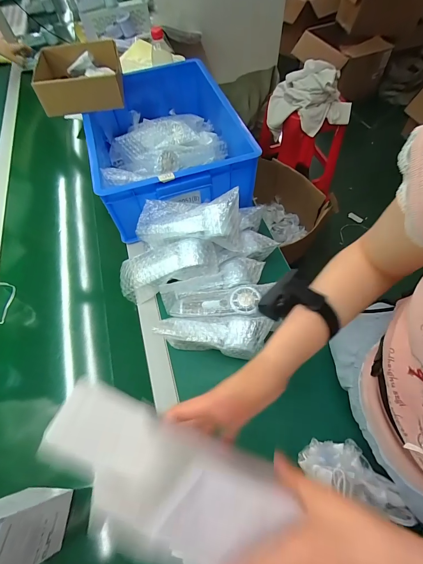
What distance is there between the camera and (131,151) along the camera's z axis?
72.0 centimetres

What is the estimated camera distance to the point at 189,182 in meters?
0.565

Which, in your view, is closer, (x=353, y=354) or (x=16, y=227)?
(x=353, y=354)

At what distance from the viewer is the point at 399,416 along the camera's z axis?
290mm

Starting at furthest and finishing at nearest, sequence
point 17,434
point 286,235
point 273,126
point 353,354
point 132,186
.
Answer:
point 286,235 → point 273,126 → point 17,434 → point 132,186 → point 353,354

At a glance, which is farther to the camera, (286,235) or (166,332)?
(286,235)

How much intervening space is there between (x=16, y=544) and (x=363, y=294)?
51.3cm

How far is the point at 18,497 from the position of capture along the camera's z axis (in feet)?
1.216

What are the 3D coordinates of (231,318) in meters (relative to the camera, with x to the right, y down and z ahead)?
(0.037, 0.065, 0.502)

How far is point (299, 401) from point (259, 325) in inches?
7.31

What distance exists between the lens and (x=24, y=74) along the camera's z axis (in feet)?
3.607

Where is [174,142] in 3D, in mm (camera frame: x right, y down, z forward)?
(-91, -344, 689)

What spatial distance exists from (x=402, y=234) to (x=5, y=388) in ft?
2.805

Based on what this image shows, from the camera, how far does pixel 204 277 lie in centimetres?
53.2

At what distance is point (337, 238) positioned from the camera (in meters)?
1.643

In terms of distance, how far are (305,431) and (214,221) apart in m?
0.416

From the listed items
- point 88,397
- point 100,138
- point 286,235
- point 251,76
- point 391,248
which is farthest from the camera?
point 251,76

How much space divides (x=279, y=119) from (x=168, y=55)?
62.2cm

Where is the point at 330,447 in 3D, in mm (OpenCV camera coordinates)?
(182, 253, 427)

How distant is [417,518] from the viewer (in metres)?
0.374

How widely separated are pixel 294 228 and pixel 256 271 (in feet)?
3.223

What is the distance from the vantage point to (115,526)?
187 millimetres

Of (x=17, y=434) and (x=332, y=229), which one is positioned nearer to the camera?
(x=17, y=434)
